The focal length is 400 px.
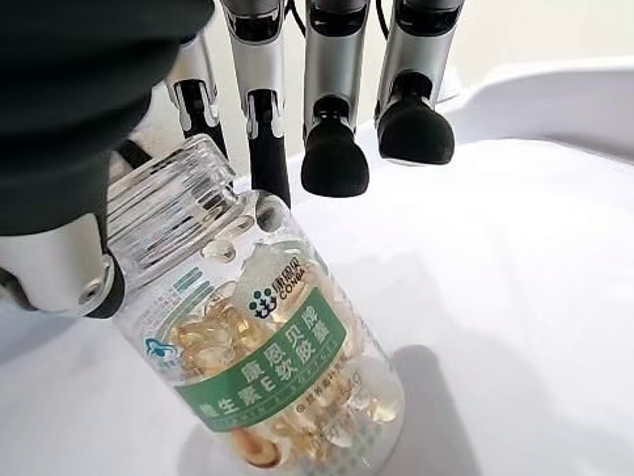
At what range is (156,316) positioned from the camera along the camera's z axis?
0.079 metres

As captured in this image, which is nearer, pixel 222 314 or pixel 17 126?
pixel 17 126

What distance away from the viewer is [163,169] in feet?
0.270

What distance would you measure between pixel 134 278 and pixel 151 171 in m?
0.022

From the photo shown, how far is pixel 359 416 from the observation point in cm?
9.7

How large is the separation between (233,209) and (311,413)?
0.153ft

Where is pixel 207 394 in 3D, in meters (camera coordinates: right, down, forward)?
(-0.022, 0.031, 0.081)

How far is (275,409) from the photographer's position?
0.084 metres

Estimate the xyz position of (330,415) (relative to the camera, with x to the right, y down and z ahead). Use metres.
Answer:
(0.003, 0.039, 0.092)

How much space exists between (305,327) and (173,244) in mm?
32

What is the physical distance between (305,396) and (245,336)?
0.019 meters

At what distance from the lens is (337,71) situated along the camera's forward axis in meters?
0.106

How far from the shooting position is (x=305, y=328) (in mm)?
86

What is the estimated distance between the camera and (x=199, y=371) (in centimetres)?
8.0

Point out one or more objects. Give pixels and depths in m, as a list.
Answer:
- bottle (271,386): 0.083 m

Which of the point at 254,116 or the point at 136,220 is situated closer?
the point at 136,220

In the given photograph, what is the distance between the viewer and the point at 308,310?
3.42 inches

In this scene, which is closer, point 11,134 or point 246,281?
point 11,134
